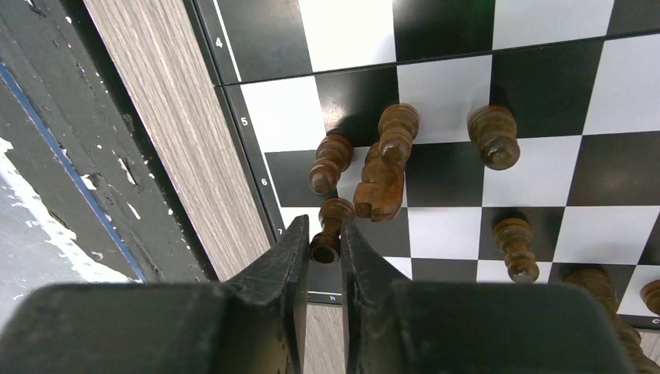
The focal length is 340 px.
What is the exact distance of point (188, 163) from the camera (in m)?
0.192

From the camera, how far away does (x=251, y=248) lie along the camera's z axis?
0.723 feet

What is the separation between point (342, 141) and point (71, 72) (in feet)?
0.498

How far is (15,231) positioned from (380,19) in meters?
0.325

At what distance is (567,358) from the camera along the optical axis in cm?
3.0

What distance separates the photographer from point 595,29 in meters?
0.101

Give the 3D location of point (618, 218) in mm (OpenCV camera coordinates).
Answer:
(115, 12, 133)

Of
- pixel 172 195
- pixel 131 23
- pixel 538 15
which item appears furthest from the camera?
pixel 172 195

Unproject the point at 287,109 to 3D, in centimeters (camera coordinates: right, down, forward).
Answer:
(-1.9, -3.3, 14.1)

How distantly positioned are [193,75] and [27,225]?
0.215 metres

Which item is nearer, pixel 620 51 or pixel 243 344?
pixel 243 344

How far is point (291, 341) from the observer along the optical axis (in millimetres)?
74

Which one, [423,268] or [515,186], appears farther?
[423,268]

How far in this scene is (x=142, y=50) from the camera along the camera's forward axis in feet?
0.523

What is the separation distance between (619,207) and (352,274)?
0.118 meters

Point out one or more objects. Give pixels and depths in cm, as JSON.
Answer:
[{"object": "dark pawn", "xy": [335, 210], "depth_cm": 14.7}]

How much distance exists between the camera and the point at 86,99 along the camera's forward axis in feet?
0.602

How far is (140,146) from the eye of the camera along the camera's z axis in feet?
0.641
